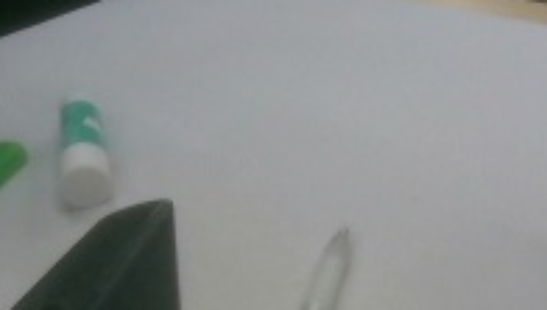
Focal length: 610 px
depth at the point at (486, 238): 26.3 cm
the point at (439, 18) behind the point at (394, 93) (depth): 9.6 cm
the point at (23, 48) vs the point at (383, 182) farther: The point at (23, 48)
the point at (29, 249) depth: 30.1 cm
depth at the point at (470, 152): 32.2 cm
